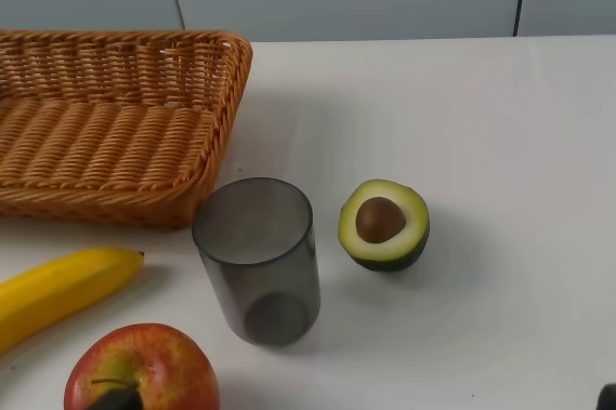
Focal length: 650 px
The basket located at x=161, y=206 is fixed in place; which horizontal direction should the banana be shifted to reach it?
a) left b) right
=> b
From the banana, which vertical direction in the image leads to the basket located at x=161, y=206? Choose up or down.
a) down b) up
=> b
